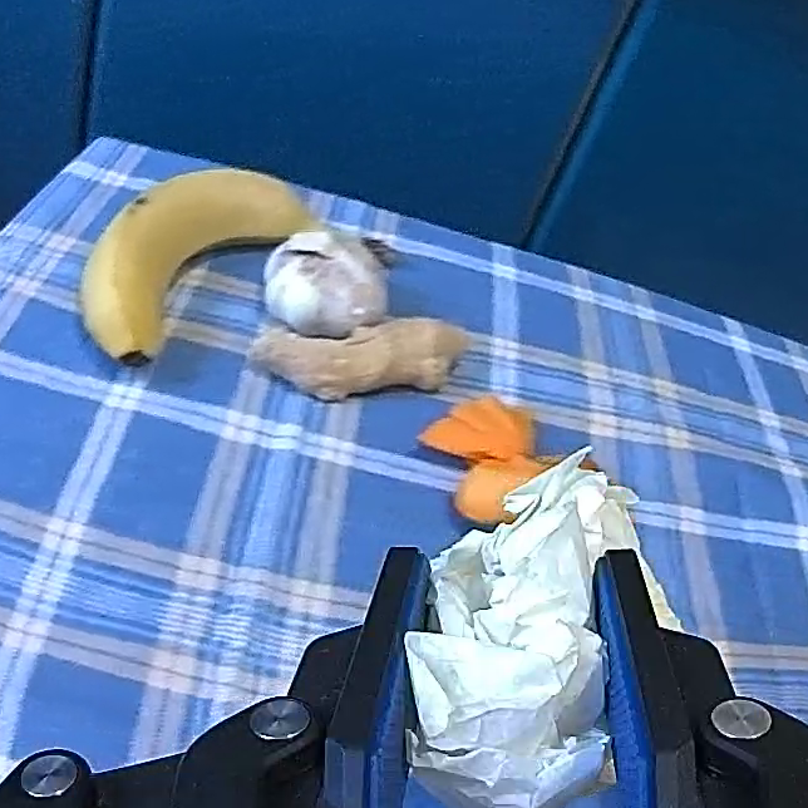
(1) To focus on the garlic bulb instead of the white paper wad, should a photographer set the lens nearer or farther?
Solution: Farther
(2) Which edge should a side-to-side scan start from, left or right, if the ginger root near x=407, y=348 is meant to come after the banana?
Solution: Left
(3) A laser rangefinder at the camera fires one pulse that strikes both the garlic bulb and the white paper wad. Does the reflection off the garlic bulb come back earlier?
Solution: No
(4) Which of the banana or the white paper wad sits with a smaller gap to the image's lower border?
Solution: The white paper wad
(5) Left or right: which direction should I push the banana to close its gap with the photo's centre line?
Solution: Right
(6) Suppose the garlic bulb gets packed so it sits right over the white paper wad. In the photo, does the garlic bulb move right or left?
Solution: Right
